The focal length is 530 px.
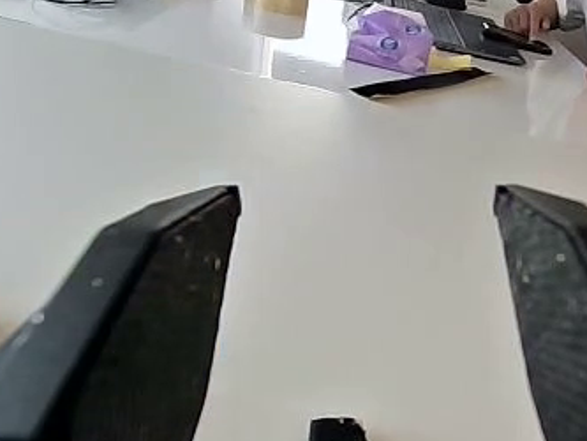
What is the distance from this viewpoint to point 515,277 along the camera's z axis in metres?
0.090

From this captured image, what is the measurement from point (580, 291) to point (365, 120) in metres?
0.468

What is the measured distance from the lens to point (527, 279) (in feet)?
0.273

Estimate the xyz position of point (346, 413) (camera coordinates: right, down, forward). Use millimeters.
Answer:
(25, 88, 256)

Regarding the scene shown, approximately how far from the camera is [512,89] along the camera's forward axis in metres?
0.697

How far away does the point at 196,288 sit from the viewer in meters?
0.087

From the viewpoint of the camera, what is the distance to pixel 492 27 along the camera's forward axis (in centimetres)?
89.0

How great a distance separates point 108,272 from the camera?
2.79 inches

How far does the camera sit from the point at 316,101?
0.537 meters

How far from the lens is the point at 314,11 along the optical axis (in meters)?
0.845

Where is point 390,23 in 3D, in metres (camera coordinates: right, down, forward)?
(0.124, -0.257, 0.669)

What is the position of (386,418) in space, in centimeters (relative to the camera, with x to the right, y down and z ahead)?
(4.4, 9.1, 25.3)

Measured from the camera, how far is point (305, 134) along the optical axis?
0.475m

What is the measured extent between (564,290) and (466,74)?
0.689 m
